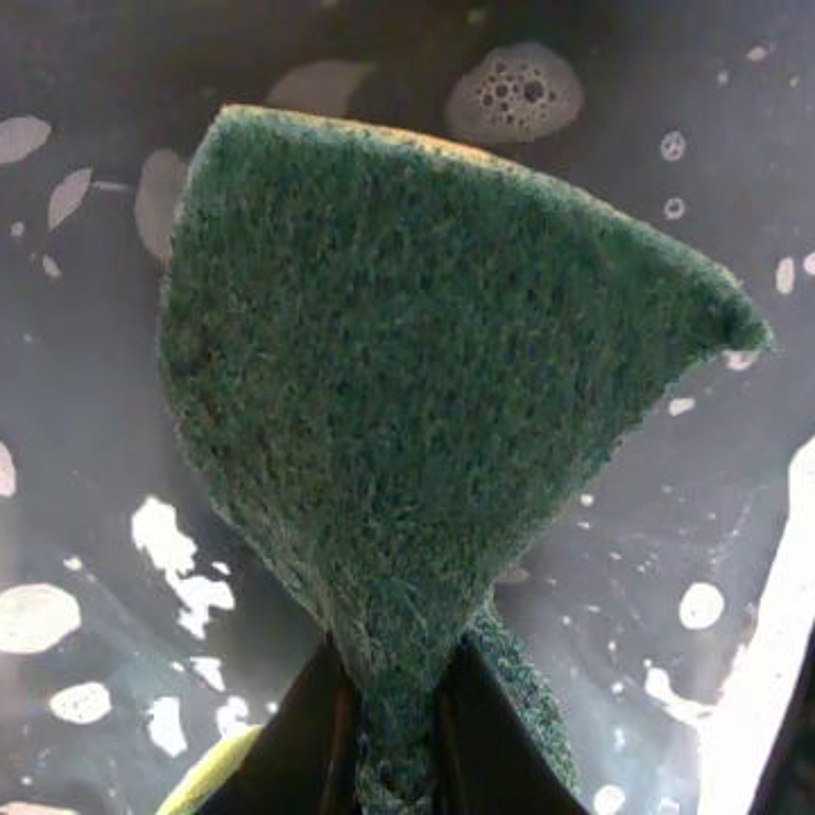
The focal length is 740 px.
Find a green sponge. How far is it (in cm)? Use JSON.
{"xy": [438, 324], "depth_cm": 8.2}
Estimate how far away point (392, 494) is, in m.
0.084
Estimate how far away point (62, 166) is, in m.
0.110
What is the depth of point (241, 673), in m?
0.133
